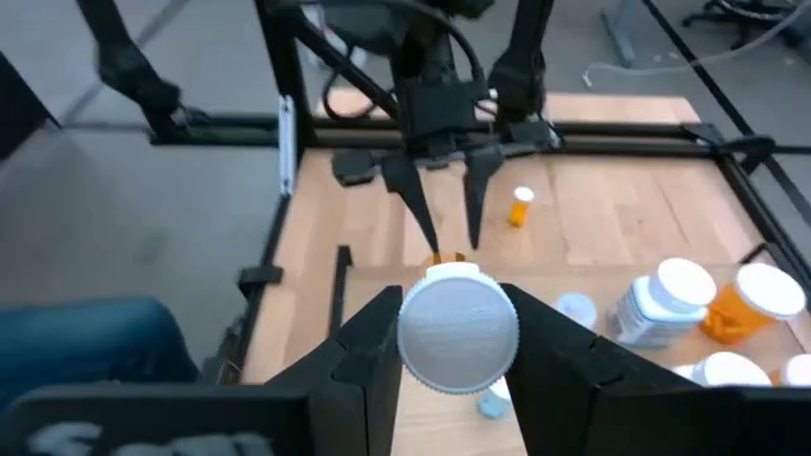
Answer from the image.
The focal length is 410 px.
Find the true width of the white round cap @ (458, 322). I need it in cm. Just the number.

2.5

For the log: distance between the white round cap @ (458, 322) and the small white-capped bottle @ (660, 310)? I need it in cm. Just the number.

28.8

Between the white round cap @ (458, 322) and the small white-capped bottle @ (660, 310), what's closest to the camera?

white round cap

